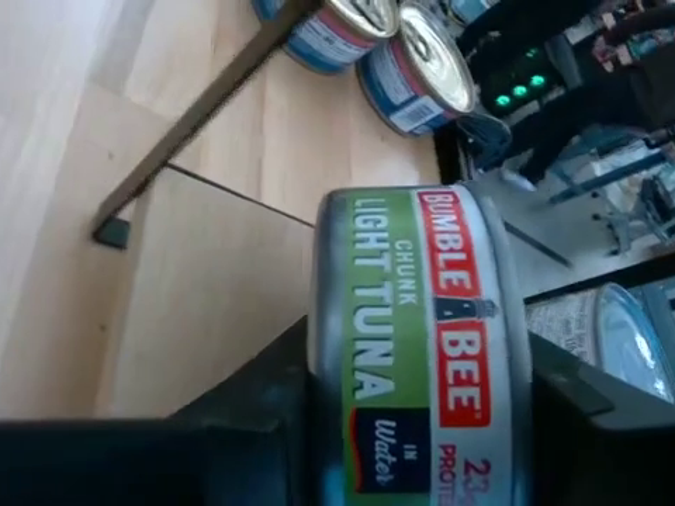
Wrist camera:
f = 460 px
3D distance between the spot at (78, 267) and the tuna tin near (418, 338)	4.8 inches
camera range gap the spot at (335, 139) over the tuna tin near (418, 338)	7.7 inches
viewer distance to the spot at (117, 124)	6.8 inches
the spot at (315, 61) depth estimate	10.6 inches
the spot at (338, 205) depth estimate	3.5 inches
the spot at (78, 267) camera distance	5.8 inches
depth reading for the spot at (425, 298)	2.9 inches
the spot at (540, 356) distance from viewpoint	3.0 inches
